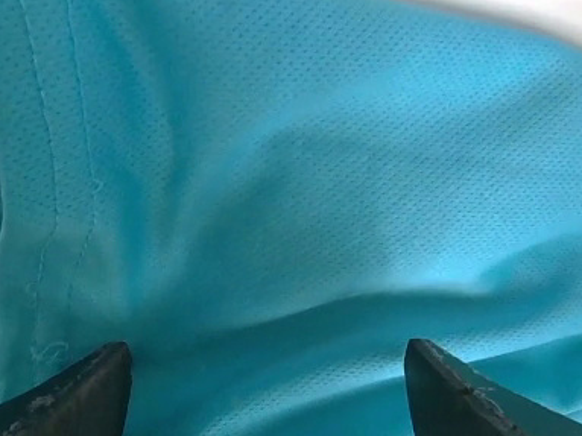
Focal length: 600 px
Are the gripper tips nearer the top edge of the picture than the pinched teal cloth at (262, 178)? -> No.
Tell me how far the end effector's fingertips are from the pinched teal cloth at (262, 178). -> Around 4.4 centimetres, I'd say.
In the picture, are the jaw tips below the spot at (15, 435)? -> No.
